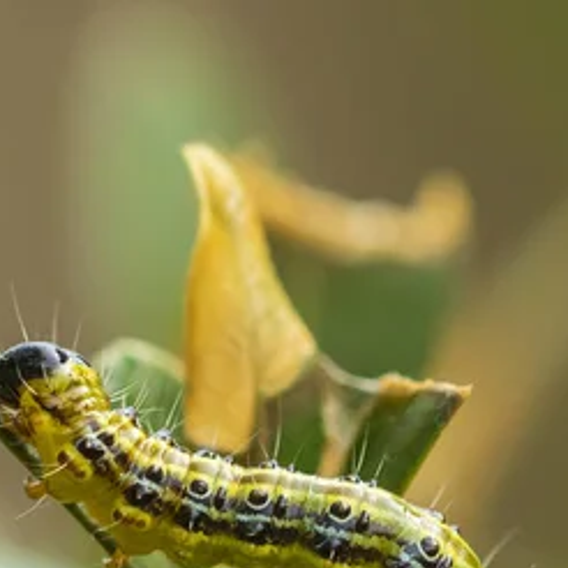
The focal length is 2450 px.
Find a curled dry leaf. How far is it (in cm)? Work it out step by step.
Location: (234, 312)
Edges: (222, 155), (243, 449)
Span in pixels = √((243 − 222)² + (449 − 155)²) = 295 px
Physical span ≈ 1.1 cm
Distance from the camera = focal length × physical span ÷ span in pixels = 2450 × 1.1 ÷ 295 = 9.1 cm
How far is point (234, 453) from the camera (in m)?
0.10
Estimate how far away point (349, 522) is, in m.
0.09
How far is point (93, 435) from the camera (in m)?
0.09
